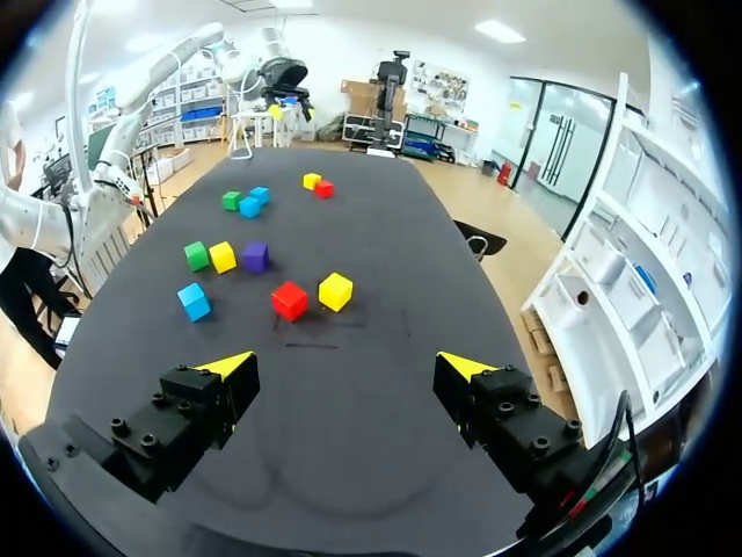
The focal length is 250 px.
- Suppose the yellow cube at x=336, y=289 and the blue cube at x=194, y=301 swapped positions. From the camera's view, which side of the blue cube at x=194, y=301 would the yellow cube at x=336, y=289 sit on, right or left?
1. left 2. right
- 1
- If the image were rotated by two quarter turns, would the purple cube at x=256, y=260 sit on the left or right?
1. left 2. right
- 2
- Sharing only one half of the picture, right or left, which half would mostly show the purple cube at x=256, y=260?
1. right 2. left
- 2
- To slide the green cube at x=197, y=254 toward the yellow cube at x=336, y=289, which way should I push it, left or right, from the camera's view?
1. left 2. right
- 2
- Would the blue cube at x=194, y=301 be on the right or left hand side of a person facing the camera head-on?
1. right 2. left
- 1
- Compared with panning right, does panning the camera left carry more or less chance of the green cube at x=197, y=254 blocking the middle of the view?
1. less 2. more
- 2
